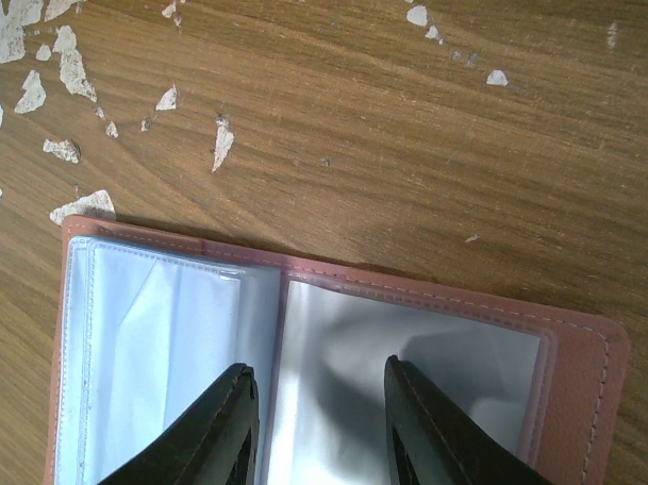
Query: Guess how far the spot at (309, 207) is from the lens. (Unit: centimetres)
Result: ~11 centimetres
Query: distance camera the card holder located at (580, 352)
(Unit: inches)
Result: ~3 inches
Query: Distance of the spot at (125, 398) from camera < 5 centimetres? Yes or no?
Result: No
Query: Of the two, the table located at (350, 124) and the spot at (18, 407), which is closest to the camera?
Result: The table located at (350, 124)
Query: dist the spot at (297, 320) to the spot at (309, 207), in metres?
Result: ~0.03 metres
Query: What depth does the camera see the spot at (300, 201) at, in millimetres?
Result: ~108 millimetres
